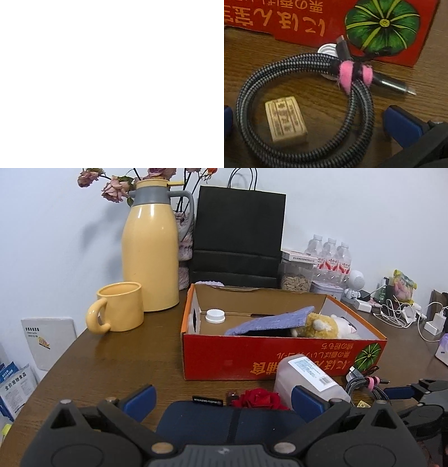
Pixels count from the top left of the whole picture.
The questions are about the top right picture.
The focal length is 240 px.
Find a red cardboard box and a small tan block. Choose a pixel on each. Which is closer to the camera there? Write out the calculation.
Red cardboard box: pixel (278, 14), depth ≈ 20.2 cm
Small tan block: pixel (285, 120), depth ≈ 14.4 cm
Comparison: 14.4 < 20.2
Closer: small tan block
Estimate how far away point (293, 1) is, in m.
0.190
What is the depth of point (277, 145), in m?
0.138
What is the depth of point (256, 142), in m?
0.120
